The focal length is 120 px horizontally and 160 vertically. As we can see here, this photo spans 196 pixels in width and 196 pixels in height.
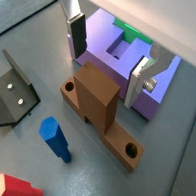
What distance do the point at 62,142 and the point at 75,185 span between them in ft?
0.26

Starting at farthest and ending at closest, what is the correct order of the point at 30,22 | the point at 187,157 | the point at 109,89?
1. the point at 30,22
2. the point at 187,157
3. the point at 109,89

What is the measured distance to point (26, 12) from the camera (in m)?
0.42

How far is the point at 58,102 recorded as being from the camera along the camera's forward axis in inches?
10.53

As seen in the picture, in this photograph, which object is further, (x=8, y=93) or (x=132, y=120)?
(x=8, y=93)

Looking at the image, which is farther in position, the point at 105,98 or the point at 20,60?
the point at 20,60

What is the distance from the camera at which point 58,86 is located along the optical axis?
0.940ft

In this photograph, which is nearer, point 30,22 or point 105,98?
point 105,98

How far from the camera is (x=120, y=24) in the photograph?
288mm

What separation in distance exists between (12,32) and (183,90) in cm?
51.2

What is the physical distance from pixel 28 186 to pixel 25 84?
161mm

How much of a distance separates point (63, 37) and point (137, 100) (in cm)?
26.8

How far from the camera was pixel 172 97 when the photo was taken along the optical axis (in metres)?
0.27

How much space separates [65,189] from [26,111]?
5.69 inches

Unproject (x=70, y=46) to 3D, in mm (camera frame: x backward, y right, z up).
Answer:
(-299, -63, 97)

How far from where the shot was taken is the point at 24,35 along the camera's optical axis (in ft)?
1.25

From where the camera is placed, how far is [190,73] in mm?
296

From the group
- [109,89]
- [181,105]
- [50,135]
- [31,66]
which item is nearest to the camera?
[50,135]

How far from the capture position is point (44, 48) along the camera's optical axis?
13.75 inches

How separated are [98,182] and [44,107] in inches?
6.37

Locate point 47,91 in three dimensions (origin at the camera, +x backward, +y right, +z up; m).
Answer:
(-0.281, -0.113, 0.011)

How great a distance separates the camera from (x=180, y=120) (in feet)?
0.79

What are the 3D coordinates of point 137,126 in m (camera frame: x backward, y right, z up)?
(-0.238, 0.083, -0.043)
